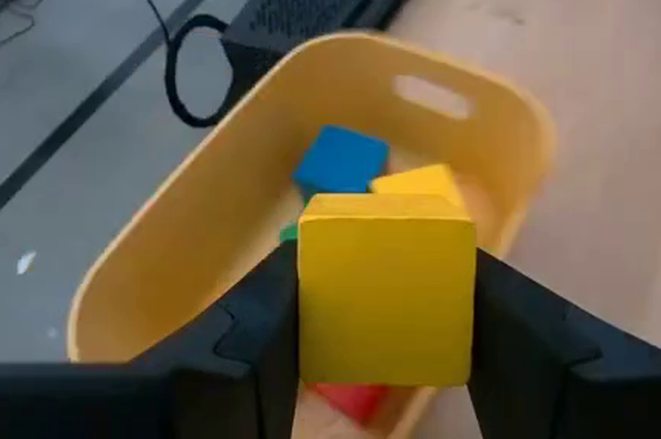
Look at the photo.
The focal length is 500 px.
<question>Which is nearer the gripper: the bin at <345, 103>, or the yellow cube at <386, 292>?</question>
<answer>It's the yellow cube.</answer>
